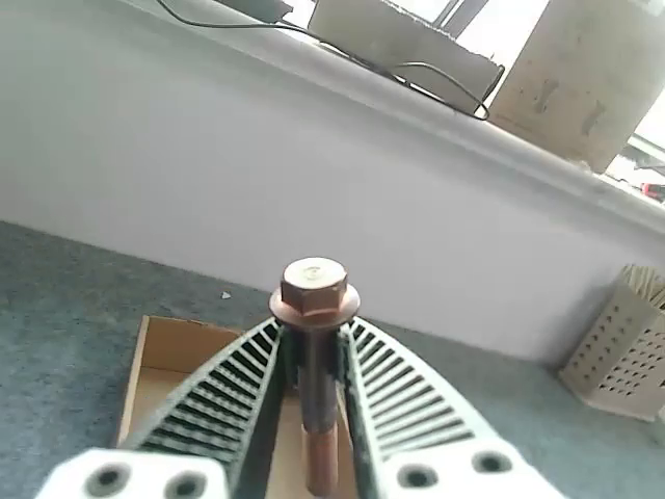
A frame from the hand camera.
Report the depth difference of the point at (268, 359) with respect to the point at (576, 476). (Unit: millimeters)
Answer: around -387 millimeters
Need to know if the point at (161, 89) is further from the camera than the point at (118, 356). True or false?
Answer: true
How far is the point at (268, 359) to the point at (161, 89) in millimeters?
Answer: around 392 millimeters
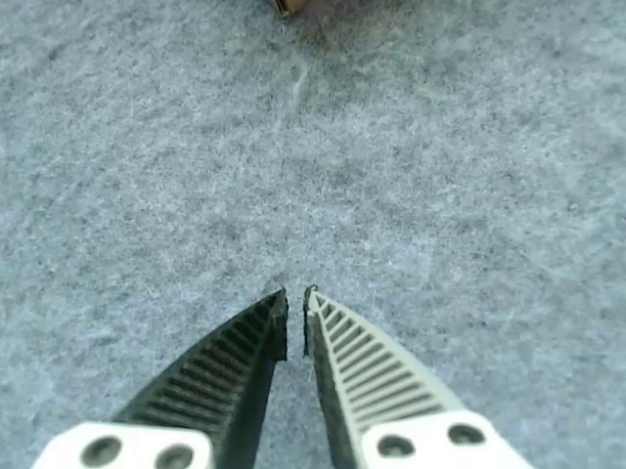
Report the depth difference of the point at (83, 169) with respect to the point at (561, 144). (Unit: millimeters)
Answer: around 24 millimeters
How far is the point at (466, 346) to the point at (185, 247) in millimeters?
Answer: around 93 millimeters
